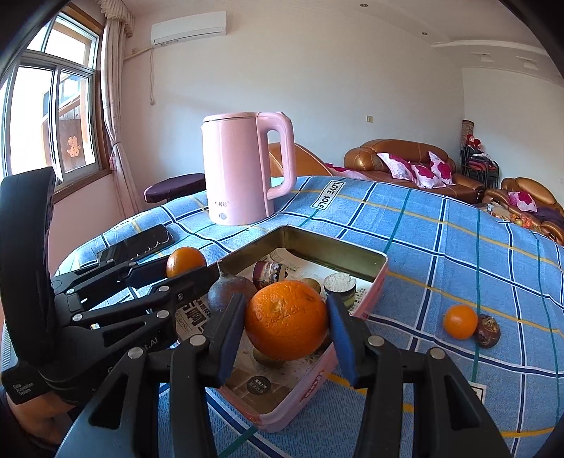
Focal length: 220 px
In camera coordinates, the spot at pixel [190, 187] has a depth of 1.66 m.
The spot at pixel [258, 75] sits 1.74 m from the camera.
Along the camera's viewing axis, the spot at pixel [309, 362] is 0.16 m out.
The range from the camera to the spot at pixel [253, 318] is 0.10 m.
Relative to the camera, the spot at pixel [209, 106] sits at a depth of 1.77 m.
